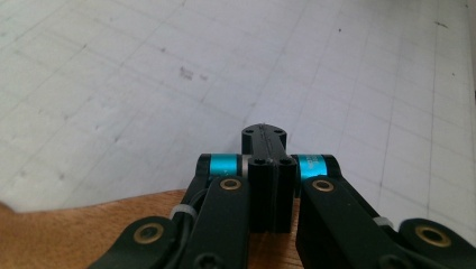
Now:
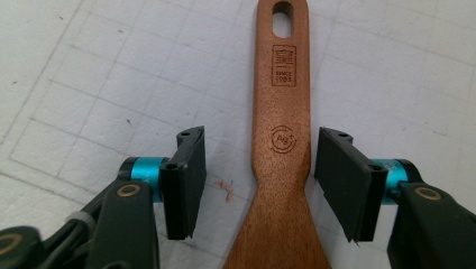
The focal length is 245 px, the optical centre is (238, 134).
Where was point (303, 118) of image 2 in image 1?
moved
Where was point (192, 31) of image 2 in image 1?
out of view
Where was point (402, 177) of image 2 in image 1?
on the gripper
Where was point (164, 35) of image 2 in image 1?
out of view
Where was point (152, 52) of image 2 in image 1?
out of view
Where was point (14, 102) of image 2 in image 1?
out of view
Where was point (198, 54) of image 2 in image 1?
out of view
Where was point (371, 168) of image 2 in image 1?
on the gripper
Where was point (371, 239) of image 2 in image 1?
on the gripper
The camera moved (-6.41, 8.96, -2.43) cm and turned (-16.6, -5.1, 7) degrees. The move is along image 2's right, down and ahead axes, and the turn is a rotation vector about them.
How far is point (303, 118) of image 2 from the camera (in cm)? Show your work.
Same point in image 1: it moved, so can't triangulate
Depth by eye ≈ 10.5 cm
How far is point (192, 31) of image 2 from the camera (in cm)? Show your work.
Same point in image 1: out of view, so can't triangulate
Depth by eye ≈ 12.1 cm
